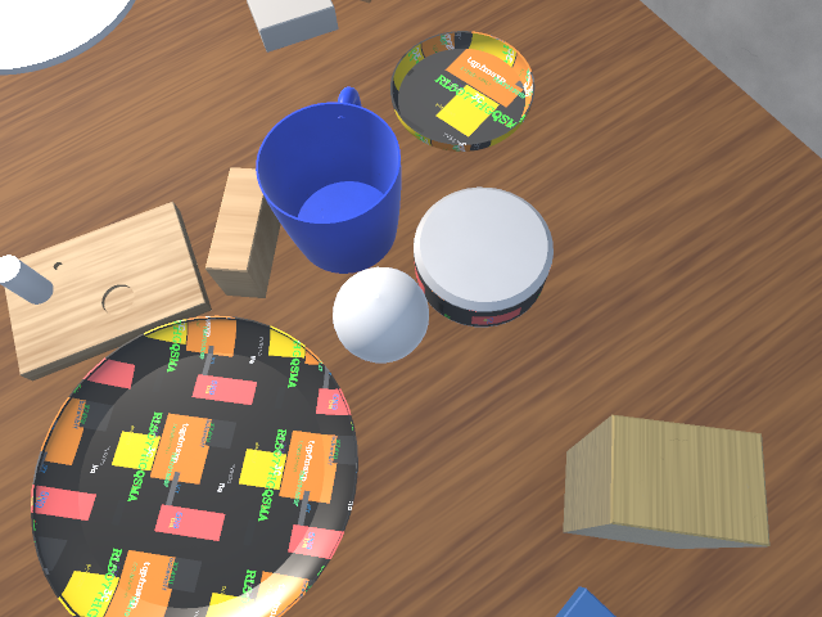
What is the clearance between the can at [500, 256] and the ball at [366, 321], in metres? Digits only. 0.005
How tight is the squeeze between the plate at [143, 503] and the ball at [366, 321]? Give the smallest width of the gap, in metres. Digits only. 0.017
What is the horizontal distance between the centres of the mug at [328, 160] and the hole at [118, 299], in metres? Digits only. 0.153
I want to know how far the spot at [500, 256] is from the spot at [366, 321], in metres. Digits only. 0.092
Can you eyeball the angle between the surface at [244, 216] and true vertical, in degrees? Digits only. 90
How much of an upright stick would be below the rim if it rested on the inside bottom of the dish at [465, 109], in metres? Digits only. 0.012
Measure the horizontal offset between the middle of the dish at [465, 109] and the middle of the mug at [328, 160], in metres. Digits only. 0.133
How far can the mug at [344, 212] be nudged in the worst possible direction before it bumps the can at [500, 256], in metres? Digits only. 0.014
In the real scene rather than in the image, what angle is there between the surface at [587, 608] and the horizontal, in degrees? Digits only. 0
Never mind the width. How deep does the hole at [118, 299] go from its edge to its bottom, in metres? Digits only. 0.003
